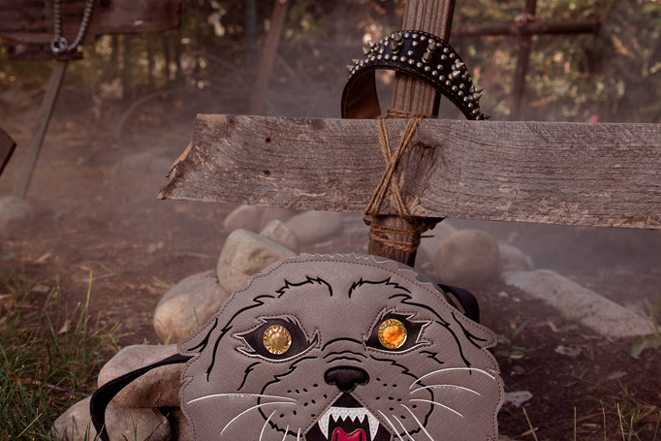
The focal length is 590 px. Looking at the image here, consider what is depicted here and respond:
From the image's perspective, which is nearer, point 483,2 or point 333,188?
point 333,188

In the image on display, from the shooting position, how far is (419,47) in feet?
4.77

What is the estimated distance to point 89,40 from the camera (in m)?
3.42

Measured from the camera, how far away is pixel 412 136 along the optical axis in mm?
1385

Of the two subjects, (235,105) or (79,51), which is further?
(235,105)

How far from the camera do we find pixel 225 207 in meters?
4.46

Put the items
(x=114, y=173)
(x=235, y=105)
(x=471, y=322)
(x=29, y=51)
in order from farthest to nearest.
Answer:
(x=235, y=105) > (x=114, y=173) > (x=29, y=51) > (x=471, y=322)

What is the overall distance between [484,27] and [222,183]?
3.18 meters

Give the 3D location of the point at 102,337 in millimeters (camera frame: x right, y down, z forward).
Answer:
(-860, 442, 2161)

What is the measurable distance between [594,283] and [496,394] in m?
2.56

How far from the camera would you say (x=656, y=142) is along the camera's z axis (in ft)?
4.01

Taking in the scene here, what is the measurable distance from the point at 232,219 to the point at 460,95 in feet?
8.44

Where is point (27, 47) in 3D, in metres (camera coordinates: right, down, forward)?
(-1.80, -1.02, 3.50)

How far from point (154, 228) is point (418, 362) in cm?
308

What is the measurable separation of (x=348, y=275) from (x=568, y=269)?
297cm

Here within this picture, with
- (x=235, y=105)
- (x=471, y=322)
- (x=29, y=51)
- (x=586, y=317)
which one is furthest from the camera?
(x=235, y=105)

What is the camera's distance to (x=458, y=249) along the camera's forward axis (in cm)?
303

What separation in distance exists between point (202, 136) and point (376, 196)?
0.47 m

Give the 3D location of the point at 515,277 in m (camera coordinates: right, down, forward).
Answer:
(1.01, 0.32, 3.22)

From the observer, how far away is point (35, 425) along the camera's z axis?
156 centimetres

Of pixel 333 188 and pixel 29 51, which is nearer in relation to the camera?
pixel 333 188

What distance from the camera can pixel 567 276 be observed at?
365 centimetres

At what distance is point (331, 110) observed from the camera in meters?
5.92
